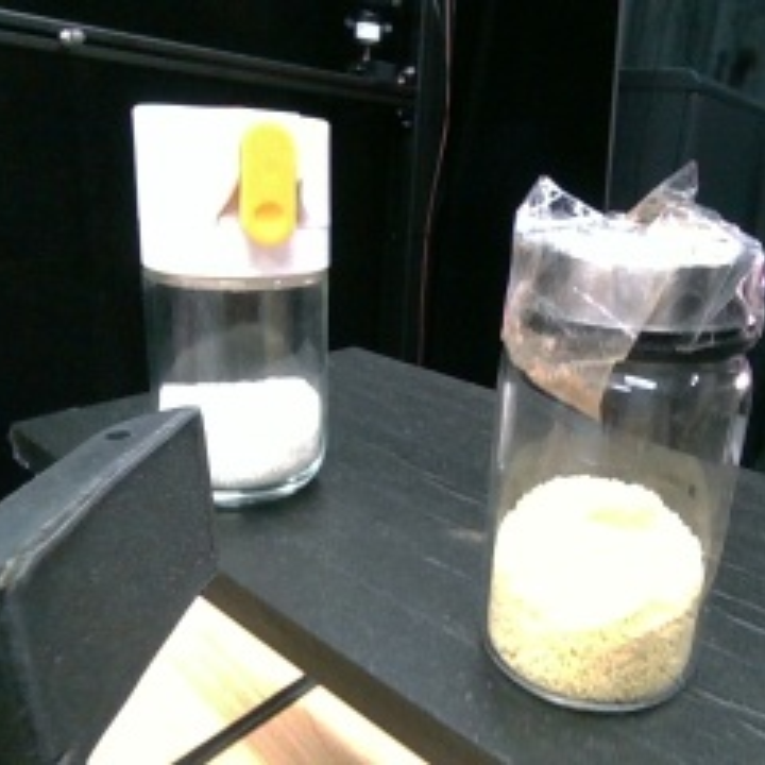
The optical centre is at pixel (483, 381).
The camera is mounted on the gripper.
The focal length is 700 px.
> In cm, what is the displacement from the camera's optical center to the jar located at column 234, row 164? Use the axes x forward, y right, z down.
(19.2, -6.9, -6.1)
